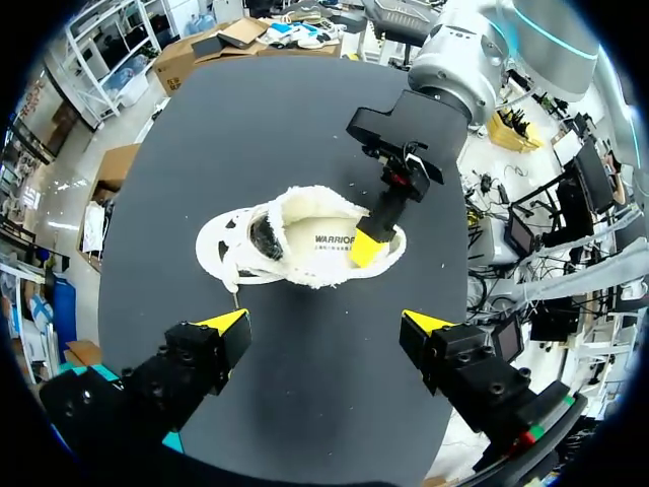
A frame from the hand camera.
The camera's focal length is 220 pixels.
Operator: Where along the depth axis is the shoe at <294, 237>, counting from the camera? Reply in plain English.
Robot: The distance between the lens and the shoe at <294, 237> is 26.7 cm.
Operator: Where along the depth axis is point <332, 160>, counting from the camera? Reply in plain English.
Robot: The distance between the lens and point <332, 160> is 32.7 cm.
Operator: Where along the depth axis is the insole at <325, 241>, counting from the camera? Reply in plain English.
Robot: The distance between the lens and the insole at <325, 241> is 26.4 cm.
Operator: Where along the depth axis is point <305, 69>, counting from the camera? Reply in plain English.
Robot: The distance between the lens and point <305, 69> is 40.0 cm.
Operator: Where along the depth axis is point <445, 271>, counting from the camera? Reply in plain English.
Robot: The distance between the lens and point <445, 271> is 29.5 cm.
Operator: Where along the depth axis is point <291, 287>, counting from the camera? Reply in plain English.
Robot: The distance between the lens and point <291, 287> is 27.3 cm.
